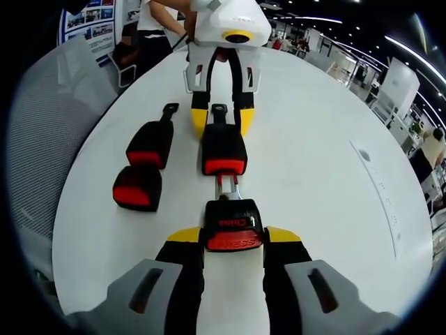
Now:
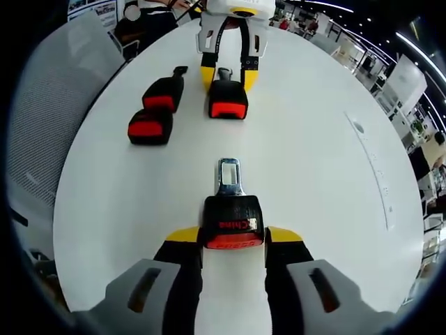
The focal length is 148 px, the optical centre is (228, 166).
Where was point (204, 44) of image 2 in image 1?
[193, 81]
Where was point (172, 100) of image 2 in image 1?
[159, 157]
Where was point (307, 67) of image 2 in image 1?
[306, 91]
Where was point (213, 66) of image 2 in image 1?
[205, 108]
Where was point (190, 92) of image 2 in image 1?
[181, 138]
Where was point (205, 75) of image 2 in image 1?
[196, 118]
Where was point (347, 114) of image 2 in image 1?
[351, 141]
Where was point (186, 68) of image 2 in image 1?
[177, 105]
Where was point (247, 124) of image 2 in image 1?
[247, 180]
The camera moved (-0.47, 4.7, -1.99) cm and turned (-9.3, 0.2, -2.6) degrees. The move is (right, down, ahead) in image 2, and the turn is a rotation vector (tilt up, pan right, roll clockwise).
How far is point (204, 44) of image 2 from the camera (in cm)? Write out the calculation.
In image 1: (193, 81)
Lens distortion: too large to triangulate
Depth ≈ 15.0 cm
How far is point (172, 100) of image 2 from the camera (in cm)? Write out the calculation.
In image 1: (159, 157)
Lens distortion: too large to triangulate
Depth ≈ 17.2 cm
